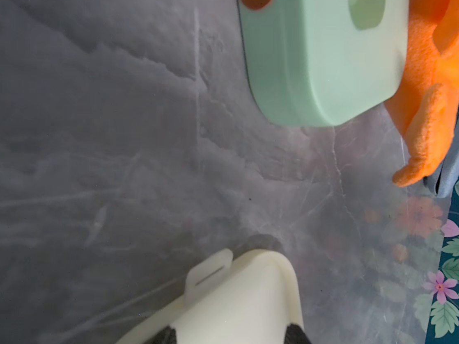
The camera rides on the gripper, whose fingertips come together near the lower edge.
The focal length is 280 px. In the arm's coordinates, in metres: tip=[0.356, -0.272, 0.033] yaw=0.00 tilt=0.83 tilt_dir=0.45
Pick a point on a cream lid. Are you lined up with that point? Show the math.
Cream lid: pixel (237, 297)
Where the gripper would land if lowered vertically: (204, 316)
Offset right in the image ~ 0.018 m
Offset up in the image ~ 0.000 m
Image right, in the arm's axes = (cos(yaw), sin(yaw)) = (cos(0.00), sin(0.00)) = (1.000, 0.000)
Image up, in the arm's axes = (-sin(yaw), cos(yaw)) = (0.000, 1.000)
Move = offset right * image right + offset up * image up = 0.018 * (1.000, 0.000) + 0.000 * (0.000, 1.000) = (0.018, 0.000) m
Target = tip + move = (0.356, -0.272) + (0.018, 0.000) = (0.374, -0.272) m
Distance to move = sqrt(0.018**2 + 0.000**2) = 0.018 m
Lined up (within 0.02 m)? 0.018 < 0.02, so yes
